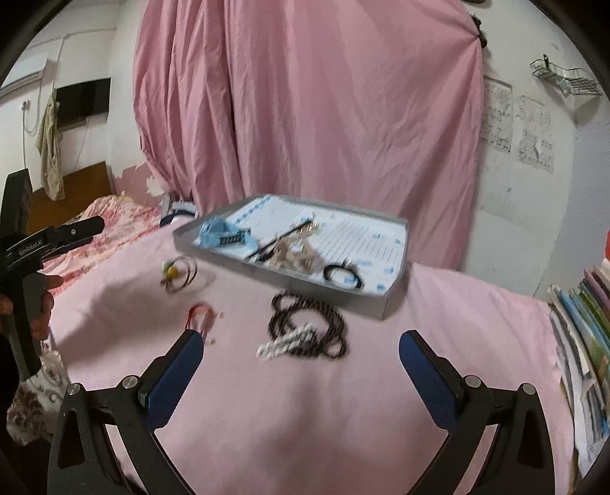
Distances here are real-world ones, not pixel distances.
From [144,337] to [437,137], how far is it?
33.36 inches

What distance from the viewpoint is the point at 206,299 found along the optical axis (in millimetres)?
263

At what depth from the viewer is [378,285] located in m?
0.283

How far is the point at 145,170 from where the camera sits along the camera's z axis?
1.471 meters

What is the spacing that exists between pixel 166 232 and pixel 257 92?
0.672 meters

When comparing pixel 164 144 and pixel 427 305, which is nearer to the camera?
pixel 427 305

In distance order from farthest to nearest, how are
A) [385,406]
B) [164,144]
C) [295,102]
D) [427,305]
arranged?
[164,144] → [295,102] → [427,305] → [385,406]

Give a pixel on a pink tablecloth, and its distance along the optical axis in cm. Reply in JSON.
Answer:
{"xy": [343, 400], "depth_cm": 15.9}

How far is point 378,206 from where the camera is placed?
30.81 inches

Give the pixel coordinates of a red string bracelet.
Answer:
(198, 314)

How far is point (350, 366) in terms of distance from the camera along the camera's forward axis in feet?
0.613

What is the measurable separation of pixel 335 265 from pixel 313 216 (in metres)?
0.189

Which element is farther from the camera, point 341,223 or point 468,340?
point 341,223

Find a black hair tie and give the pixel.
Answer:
(341, 274)

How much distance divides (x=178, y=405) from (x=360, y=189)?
811 mm

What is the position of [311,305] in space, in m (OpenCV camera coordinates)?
(0.011, 0.044, 0.249)

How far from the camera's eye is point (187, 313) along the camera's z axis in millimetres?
239

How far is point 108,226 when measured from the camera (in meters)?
1.217

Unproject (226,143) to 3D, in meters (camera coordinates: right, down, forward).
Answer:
(-0.293, -0.475, 0.796)

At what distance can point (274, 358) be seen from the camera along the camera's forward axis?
7.70 inches
